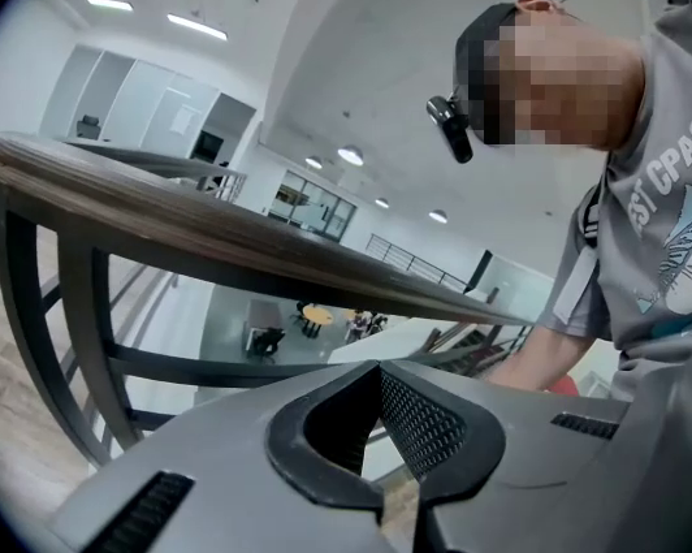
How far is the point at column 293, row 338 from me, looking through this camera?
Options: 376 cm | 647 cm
647 cm

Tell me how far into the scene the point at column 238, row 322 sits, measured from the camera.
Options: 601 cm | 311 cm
601 cm

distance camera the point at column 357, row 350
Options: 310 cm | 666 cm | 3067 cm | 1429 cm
310 cm

